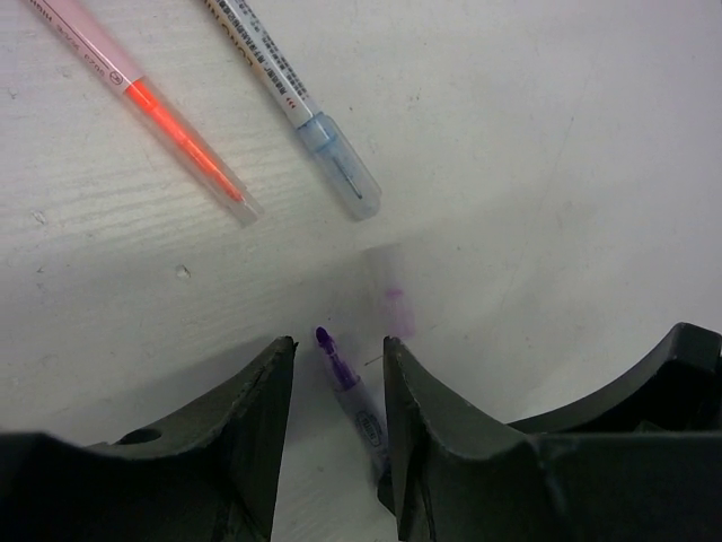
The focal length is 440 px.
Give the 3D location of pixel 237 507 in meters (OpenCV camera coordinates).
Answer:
(-0.023, 0.041, 0.077)

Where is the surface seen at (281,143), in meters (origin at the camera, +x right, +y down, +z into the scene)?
(-0.032, -0.048, 0.161)

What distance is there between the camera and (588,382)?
0.264 meters

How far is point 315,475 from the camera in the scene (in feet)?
0.556

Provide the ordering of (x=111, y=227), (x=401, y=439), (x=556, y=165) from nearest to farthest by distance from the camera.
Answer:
(x=401, y=439), (x=111, y=227), (x=556, y=165)

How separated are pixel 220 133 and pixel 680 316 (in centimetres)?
34.5

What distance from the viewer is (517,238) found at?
22.9 cm

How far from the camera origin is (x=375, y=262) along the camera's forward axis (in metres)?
0.183

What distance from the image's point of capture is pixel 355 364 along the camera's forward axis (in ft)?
0.585

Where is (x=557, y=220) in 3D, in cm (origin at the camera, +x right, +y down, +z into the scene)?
(10.7, -3.0, 24.7)

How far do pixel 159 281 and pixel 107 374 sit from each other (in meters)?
0.032

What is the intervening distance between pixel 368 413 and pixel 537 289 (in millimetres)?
121

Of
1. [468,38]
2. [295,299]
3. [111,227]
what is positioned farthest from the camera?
[468,38]

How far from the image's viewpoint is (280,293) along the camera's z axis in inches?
6.35

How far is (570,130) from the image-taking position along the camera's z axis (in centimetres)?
25.3

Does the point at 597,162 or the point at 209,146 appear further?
the point at 597,162

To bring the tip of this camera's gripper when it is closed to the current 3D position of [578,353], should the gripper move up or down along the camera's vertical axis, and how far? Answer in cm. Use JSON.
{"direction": "down", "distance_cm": 2.3}

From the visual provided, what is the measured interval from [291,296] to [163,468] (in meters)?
0.113

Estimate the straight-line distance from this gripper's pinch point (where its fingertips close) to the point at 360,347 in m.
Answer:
0.032

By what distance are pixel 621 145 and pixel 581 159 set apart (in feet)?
0.152

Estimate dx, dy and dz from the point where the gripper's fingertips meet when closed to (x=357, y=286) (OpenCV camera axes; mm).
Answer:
(4, -20, 30)

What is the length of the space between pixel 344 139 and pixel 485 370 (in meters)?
0.129

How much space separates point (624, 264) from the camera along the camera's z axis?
28.4 centimetres

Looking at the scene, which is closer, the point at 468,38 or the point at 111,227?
the point at 111,227

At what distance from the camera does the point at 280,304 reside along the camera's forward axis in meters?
0.161

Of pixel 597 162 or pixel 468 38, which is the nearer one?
pixel 468 38

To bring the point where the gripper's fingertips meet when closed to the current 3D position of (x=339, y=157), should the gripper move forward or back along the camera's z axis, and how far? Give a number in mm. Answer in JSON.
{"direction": "forward", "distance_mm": 19}
